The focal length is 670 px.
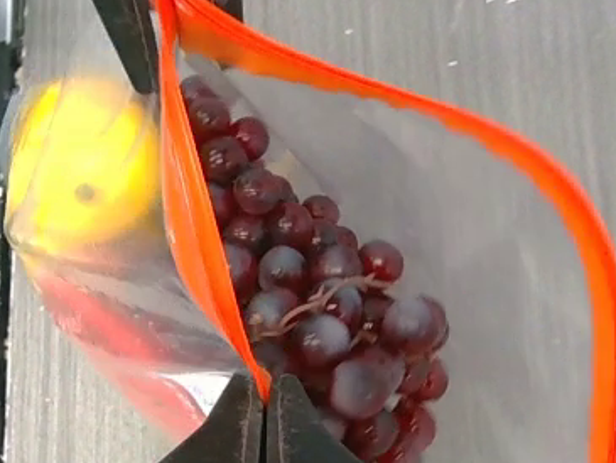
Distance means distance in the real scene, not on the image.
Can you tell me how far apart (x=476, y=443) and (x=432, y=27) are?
0.277 m

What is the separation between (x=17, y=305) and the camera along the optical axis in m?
0.399

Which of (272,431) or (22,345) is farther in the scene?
(22,345)

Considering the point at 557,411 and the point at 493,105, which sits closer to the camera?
the point at 557,411

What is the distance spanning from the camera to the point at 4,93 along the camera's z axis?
43.2 centimetres

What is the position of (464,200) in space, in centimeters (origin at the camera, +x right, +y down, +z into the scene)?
(10.2, -1.9, 44.2)

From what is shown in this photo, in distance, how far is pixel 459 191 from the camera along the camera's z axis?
0.443 metres

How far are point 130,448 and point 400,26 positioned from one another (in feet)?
1.077

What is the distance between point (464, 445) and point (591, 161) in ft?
0.680

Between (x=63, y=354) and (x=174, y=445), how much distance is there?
0.089m

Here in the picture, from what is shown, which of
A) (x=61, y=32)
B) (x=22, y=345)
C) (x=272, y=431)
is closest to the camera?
(x=272, y=431)

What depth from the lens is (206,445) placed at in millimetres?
95

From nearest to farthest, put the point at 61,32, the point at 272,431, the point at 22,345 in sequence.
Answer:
1. the point at 272,431
2. the point at 22,345
3. the point at 61,32

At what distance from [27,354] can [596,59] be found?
42.4cm

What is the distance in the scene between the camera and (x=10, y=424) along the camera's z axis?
0.381 meters

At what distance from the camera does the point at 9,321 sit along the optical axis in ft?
1.304

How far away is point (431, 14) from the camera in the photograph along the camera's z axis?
1.553 feet

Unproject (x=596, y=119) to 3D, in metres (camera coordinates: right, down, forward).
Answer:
(0.194, -0.074, 0.466)

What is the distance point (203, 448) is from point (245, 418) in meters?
0.016

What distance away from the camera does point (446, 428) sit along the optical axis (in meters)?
0.402

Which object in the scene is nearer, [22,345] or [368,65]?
[22,345]

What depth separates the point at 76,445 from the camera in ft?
1.251

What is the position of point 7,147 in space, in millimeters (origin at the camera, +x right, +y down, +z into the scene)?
(-191, -53, 419)
